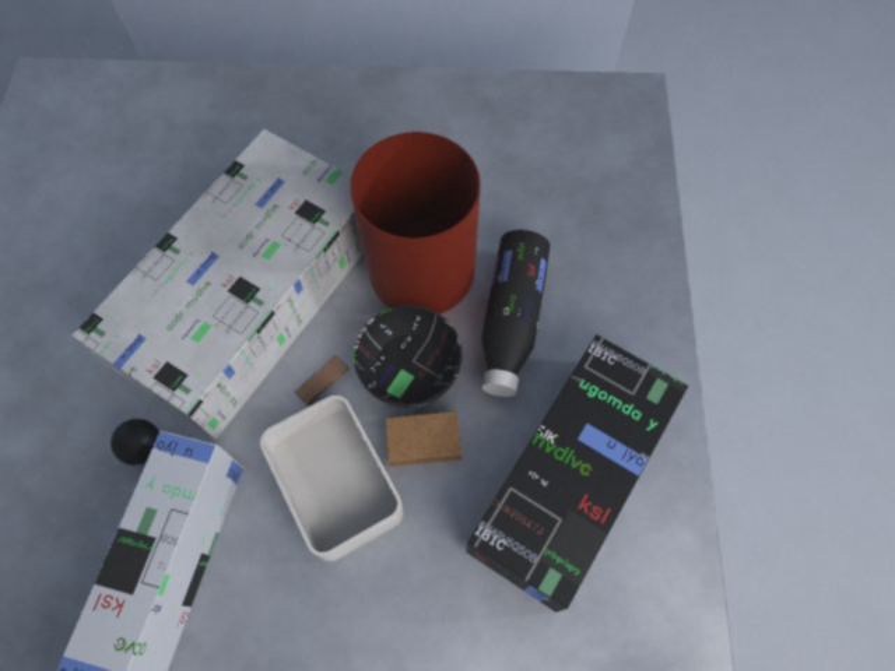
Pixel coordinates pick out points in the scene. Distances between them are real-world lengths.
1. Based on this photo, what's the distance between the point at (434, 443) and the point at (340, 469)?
9 cm
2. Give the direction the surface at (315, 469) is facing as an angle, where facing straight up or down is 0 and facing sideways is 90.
0°
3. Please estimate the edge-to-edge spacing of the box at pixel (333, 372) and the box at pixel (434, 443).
6 cm
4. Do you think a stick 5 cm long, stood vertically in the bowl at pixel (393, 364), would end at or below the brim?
no
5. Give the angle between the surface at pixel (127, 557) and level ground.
0°
